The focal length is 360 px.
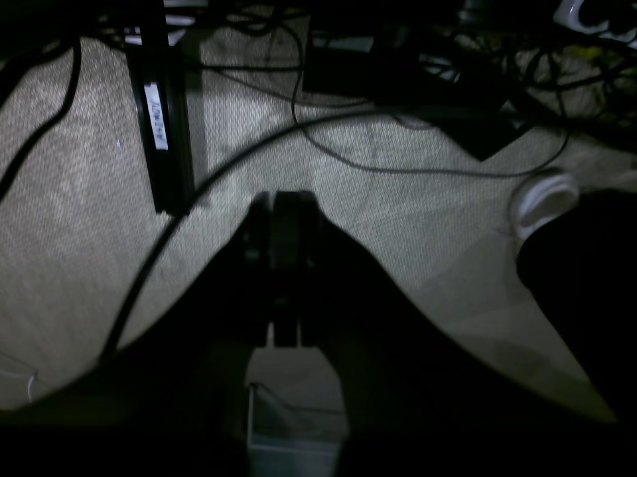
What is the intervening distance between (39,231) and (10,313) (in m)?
0.283

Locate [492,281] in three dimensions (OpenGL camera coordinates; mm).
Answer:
(386, -96, -810)

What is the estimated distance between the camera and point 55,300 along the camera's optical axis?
762 mm

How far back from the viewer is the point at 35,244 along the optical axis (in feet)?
2.176

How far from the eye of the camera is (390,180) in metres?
0.629

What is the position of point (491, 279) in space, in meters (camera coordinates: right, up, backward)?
(0.379, -0.090, -0.804)

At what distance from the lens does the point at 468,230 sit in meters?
0.711

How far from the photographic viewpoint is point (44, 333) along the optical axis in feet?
2.734

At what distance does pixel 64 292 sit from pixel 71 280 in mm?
48

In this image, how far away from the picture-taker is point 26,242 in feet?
2.164

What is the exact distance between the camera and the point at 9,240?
65.5 centimetres

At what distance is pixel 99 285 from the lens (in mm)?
742

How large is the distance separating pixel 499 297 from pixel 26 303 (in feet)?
3.440

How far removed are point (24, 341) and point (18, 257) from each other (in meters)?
0.296

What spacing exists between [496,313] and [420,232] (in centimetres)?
35.4

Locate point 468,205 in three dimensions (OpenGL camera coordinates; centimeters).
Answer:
(27.5, 6.1, -67.1)

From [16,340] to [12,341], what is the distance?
0.011 metres

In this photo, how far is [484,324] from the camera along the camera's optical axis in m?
0.911
